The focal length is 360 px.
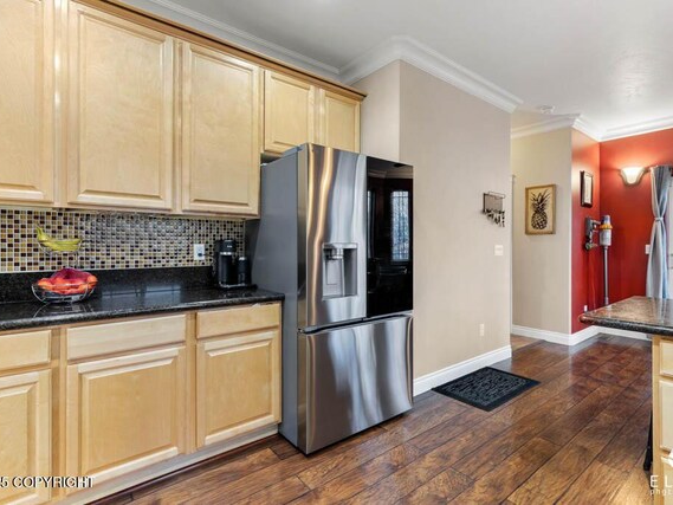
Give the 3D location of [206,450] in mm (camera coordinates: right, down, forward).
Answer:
(-737, 1120, 2062)

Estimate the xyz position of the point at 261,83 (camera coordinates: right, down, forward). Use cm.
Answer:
(-50, -113, 243)

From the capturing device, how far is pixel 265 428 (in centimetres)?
228

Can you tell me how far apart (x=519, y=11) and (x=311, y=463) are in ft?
10.1

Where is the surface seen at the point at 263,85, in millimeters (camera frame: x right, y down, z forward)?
(-492, -1121, 2439)

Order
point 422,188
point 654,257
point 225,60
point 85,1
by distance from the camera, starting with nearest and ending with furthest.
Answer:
point 85,1 < point 225,60 < point 422,188 < point 654,257

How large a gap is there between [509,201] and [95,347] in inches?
152

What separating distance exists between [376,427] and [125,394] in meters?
1.52

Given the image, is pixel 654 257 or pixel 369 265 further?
pixel 654 257

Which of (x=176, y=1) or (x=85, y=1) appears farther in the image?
(x=176, y=1)

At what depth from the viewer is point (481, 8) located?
7.66ft

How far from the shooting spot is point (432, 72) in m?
3.00

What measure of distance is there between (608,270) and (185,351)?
542 cm

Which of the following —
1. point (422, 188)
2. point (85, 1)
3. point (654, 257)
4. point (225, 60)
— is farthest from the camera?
point (654, 257)

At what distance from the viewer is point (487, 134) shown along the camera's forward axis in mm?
3568

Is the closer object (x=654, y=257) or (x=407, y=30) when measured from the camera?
(x=407, y=30)

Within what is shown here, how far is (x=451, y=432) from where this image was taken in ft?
7.70

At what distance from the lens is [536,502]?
171 centimetres

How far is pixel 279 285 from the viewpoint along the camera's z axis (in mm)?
2289

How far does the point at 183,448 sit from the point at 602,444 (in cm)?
245

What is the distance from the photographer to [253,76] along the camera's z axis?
2.40 meters

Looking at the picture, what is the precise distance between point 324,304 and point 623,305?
162cm

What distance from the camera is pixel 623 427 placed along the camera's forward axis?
93.5 inches
